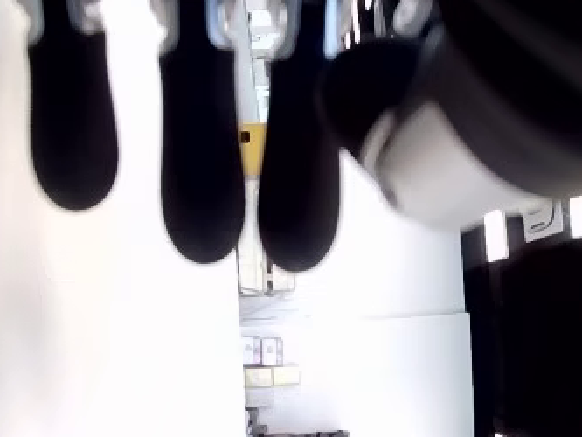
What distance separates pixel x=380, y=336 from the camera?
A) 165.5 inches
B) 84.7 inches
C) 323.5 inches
A
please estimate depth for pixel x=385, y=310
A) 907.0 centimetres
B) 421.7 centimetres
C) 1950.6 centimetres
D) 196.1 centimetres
B
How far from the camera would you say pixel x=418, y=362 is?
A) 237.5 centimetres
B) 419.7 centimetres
B
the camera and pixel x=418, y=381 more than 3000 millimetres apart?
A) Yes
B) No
A
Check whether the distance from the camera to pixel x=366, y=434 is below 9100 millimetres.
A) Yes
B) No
A
